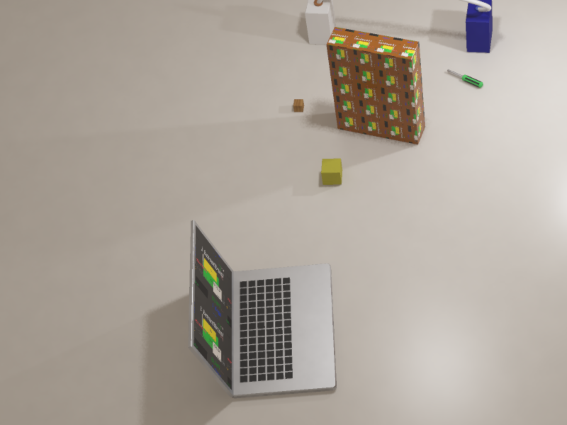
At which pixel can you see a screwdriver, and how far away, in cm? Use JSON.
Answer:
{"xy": [468, 79], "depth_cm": 386.2}

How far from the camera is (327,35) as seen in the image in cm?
398.2

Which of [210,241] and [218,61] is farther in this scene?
[218,61]

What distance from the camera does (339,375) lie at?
339.6cm

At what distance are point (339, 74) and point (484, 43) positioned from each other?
1.422 ft

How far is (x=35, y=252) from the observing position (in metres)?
3.701

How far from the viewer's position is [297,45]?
4020 mm

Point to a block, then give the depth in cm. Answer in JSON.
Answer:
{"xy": [332, 171], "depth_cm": 369.3}

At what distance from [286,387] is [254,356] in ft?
0.349

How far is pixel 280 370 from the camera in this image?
3405 mm

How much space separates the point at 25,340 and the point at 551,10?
4.969ft

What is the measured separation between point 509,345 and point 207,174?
845mm

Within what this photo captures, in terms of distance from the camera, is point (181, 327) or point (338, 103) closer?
point (181, 327)

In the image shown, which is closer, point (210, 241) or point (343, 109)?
point (210, 241)

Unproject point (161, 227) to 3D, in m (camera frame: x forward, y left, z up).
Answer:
(3.705, 0.279, -0.033)

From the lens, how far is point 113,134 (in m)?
3.903

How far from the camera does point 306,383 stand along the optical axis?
3.379 metres

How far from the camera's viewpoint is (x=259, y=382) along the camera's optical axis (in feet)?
11.138

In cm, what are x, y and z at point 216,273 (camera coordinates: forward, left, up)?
(348.3, 14.4, -13.0)
